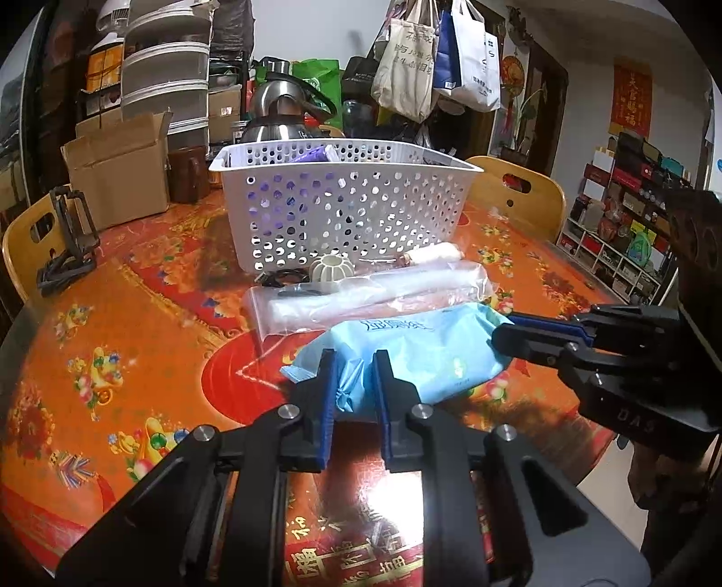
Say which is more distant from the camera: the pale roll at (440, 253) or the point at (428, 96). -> The farther one is the point at (428, 96).
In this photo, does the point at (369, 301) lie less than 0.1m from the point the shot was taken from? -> No.
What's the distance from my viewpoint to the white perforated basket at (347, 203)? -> About 0.254m from the camera.
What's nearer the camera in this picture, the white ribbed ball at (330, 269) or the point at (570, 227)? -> The white ribbed ball at (330, 269) is closest.
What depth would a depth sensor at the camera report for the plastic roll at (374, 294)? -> Roughly 0.256m.
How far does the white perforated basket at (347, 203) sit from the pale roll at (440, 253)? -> 0.127m
